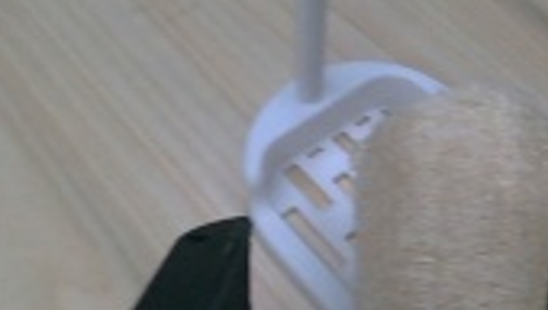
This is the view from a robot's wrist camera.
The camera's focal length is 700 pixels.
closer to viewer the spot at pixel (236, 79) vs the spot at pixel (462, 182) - The spot at pixel (462, 182).
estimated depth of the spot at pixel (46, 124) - 0.212 m.
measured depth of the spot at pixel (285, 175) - 0.197 m.
